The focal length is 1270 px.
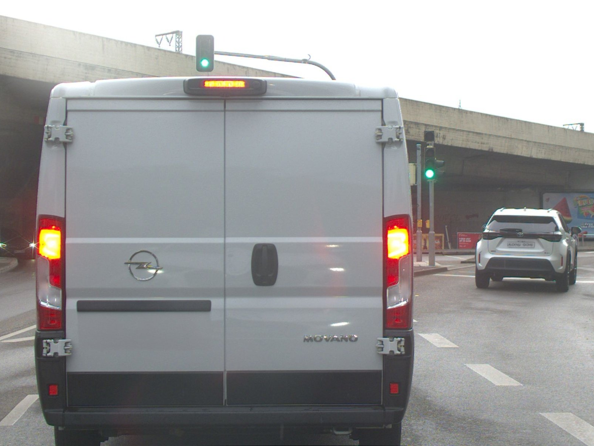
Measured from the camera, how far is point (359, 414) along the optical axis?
6.66 metres

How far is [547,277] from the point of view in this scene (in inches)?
963

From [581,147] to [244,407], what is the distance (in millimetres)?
61929

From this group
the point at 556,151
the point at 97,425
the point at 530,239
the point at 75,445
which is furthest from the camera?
the point at 556,151

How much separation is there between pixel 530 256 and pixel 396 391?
17.4 m

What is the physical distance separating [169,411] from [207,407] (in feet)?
0.66

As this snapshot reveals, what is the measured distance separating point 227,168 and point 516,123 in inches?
2197

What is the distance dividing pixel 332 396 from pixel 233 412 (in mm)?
527

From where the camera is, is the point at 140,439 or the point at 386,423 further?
the point at 140,439

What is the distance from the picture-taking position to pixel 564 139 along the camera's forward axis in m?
65.0

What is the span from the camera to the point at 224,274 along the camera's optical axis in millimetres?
6702

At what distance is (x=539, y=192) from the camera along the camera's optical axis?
236 feet

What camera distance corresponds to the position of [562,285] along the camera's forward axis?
82.8ft

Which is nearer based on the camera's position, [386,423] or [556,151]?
[386,423]

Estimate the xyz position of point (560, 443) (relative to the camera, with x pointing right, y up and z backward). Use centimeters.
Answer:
(176, -146, -851)

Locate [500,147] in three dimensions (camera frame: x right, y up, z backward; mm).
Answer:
(9620, 3536, -60051)

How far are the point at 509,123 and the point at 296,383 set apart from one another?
55367mm

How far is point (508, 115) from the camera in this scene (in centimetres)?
6072

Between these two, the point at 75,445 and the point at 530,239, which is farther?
the point at 530,239

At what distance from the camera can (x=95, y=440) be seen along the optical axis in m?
6.99

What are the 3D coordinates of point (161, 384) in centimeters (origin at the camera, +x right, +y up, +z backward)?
(-70, -83, -661)

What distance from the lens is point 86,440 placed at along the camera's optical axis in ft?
22.7

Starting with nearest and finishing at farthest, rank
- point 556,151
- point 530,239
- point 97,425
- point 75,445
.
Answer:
point 97,425 → point 75,445 → point 530,239 → point 556,151
